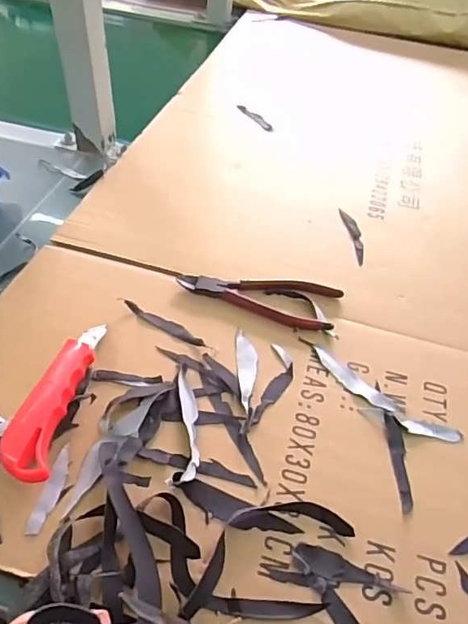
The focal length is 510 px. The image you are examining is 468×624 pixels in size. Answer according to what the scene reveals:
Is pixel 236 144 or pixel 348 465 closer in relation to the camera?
pixel 348 465

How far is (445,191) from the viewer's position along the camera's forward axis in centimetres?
65.6

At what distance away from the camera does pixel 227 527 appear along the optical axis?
13.66 inches

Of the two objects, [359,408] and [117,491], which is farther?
[359,408]

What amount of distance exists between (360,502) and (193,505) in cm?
12.1

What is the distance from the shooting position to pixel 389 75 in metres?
0.934

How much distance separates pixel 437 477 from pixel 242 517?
15.5 cm

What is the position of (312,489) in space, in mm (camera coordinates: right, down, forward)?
(58, 131, 373)

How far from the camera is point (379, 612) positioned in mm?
319

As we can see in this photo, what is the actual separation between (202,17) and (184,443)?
3.296 ft

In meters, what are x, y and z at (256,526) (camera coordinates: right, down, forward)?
(0.016, 0.149, 0.351)

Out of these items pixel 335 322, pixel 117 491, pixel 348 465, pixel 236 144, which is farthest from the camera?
pixel 236 144

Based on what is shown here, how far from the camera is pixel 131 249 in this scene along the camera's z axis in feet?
1.758

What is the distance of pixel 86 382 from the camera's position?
1.362 feet

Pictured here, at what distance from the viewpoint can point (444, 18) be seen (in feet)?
3.346

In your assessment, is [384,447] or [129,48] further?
[129,48]

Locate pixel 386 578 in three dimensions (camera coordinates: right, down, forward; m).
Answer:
(0.101, 0.178, 0.334)

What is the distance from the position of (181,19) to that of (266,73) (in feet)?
1.066

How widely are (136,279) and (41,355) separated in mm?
119

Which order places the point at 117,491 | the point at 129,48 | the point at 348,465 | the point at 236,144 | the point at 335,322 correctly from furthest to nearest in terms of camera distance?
the point at 129,48 → the point at 236,144 → the point at 335,322 → the point at 348,465 → the point at 117,491

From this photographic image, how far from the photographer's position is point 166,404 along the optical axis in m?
0.409

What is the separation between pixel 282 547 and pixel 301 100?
73.3cm

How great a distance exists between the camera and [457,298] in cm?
52.4
